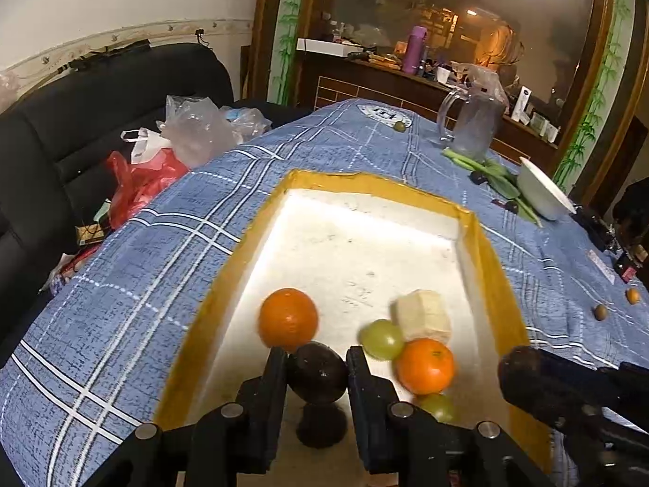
[request] Pushed sideways the short way to the frame's border, which border does the blue plaid cloth near (87, 370) hit, left or right?
[reply] left
[request] Would a small pan to the right move the blue plaid cloth near (87, 370) closer to the edge of the picture?
[reply] yes
